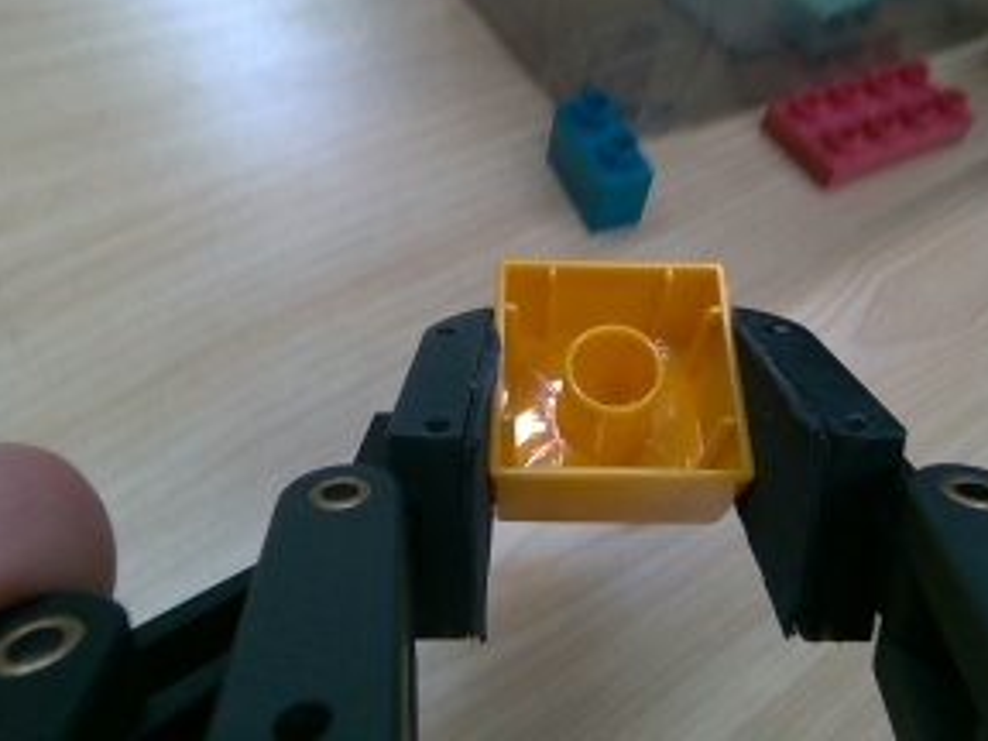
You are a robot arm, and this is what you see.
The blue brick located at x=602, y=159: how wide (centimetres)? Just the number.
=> 2.4
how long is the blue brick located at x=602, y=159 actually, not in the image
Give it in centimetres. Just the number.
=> 3.8
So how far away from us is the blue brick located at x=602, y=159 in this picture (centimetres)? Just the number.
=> 19.0
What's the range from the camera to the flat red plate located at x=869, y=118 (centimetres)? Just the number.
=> 22.6
